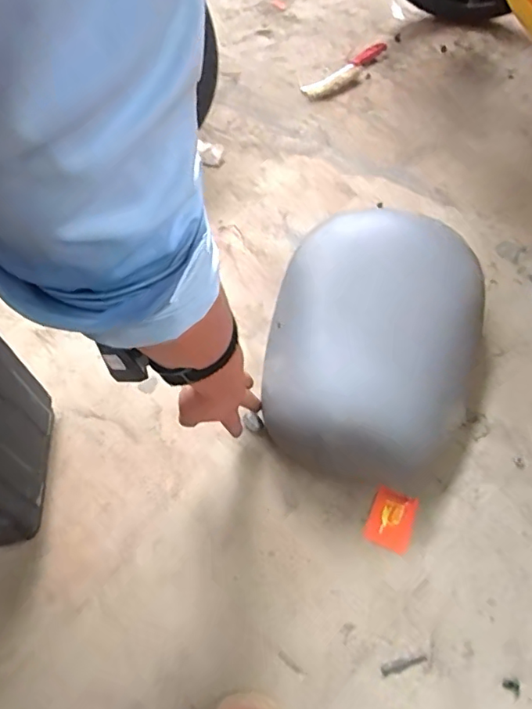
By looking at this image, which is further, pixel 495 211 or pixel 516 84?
pixel 516 84

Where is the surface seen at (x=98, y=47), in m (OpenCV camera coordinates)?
(-0.050, -0.093, 0.161)

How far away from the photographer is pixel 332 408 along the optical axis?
66.0cm

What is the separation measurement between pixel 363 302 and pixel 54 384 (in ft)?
1.504

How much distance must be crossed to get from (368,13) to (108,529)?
121.5cm

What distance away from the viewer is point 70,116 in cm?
17.3

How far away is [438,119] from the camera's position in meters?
1.024

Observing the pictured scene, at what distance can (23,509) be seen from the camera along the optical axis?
0.596 m

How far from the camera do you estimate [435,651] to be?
0.557 meters

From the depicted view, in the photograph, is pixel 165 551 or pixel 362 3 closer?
pixel 165 551

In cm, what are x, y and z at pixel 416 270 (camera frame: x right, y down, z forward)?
(19.2, -10.7, 68.0)

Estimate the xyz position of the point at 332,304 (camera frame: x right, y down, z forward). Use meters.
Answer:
(0.085, -0.064, 0.674)

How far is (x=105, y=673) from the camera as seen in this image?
56.4 cm

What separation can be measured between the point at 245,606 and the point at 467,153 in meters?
0.848

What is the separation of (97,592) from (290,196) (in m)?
0.683

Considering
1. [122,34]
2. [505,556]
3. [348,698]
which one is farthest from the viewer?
[505,556]

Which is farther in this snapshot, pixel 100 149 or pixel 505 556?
pixel 505 556

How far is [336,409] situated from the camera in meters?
0.659

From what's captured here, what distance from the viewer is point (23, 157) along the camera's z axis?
181 millimetres

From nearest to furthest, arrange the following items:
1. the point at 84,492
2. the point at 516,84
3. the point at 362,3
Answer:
the point at 84,492 < the point at 516,84 < the point at 362,3

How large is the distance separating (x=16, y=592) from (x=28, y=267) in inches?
19.92

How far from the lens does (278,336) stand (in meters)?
0.694

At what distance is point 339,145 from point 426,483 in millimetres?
643
